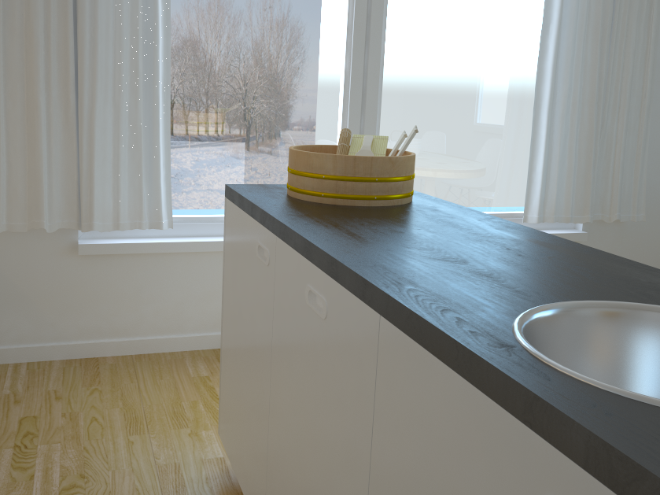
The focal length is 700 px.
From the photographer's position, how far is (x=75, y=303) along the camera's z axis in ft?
10.3

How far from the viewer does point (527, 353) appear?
87cm

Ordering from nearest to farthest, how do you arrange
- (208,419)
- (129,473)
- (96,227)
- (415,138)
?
(129,473), (208,419), (96,227), (415,138)

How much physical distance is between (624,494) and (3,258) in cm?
288

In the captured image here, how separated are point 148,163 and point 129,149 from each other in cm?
11

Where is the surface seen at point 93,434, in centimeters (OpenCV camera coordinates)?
(-85, 67, 252)

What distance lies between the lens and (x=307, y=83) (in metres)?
3.37

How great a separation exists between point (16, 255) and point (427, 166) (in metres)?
2.06

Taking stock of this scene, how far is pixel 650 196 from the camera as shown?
4138 mm

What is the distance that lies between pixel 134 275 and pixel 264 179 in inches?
30.3

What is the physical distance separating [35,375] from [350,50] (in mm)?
2083

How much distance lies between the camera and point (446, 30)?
11.7 feet

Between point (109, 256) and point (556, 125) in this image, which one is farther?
point (556, 125)

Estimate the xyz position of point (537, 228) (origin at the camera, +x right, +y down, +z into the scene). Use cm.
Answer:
(117, -11, 399)

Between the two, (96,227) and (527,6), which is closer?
(96,227)

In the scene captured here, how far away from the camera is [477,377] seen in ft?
2.81

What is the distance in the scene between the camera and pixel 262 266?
1789 millimetres

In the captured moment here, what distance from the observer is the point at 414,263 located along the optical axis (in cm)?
129

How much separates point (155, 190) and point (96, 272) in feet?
1.56

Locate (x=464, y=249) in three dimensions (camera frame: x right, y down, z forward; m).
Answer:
(0.27, 0.00, 1.44)

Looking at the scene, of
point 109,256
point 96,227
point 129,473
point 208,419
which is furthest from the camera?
point 109,256

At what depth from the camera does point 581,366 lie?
42.7 inches

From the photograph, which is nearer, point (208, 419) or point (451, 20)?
point (208, 419)
